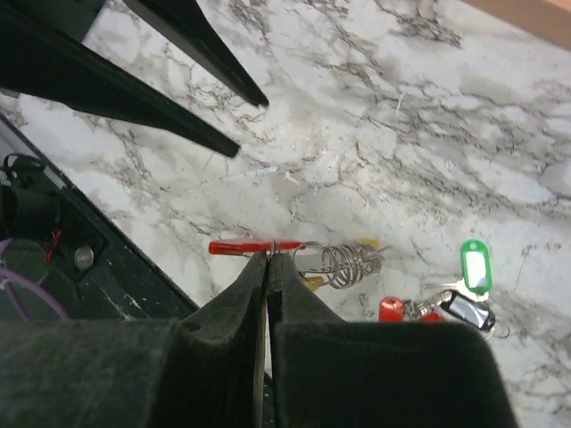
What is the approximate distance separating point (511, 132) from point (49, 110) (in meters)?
0.567

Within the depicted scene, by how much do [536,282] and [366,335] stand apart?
34.0 cm

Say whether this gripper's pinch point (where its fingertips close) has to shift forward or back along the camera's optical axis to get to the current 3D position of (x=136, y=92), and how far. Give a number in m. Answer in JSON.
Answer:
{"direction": "back", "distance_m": 0.037}

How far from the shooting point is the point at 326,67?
1.225 ft

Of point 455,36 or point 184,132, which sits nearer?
point 184,132

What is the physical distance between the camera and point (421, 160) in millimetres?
336

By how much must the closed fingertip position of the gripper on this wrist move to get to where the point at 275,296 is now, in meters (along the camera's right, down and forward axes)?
(0.004, 0.004, -0.054)

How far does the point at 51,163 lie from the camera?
0.478 meters

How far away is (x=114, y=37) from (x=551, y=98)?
509mm

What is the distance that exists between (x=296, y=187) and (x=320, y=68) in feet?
0.431

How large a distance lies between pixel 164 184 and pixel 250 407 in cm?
38.3

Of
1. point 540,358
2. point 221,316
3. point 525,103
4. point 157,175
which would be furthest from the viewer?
point 157,175

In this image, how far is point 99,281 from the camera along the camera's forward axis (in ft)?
1.413

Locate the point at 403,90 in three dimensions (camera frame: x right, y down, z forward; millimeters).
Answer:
(116, -125, 348)

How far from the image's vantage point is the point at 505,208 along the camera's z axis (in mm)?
312

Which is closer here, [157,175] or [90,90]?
[90,90]

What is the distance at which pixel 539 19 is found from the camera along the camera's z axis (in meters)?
0.302

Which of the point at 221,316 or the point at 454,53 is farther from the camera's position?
the point at 454,53

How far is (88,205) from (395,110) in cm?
38.9

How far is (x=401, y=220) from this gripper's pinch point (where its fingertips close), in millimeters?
221

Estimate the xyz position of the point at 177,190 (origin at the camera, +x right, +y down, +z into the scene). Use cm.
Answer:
(-12.9, -3.0, 41.2)

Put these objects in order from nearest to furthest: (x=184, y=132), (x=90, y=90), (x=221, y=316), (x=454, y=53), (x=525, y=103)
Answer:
1. (x=221, y=316)
2. (x=90, y=90)
3. (x=184, y=132)
4. (x=525, y=103)
5. (x=454, y=53)

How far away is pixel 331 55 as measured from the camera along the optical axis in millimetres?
373

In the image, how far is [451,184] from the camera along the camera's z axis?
327mm

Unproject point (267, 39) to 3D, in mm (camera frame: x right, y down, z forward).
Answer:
(-23, -200, 397)

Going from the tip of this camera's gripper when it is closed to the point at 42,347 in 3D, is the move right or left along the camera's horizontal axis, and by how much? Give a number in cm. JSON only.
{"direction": "left", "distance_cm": 1.6}

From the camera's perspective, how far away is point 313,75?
1.236ft
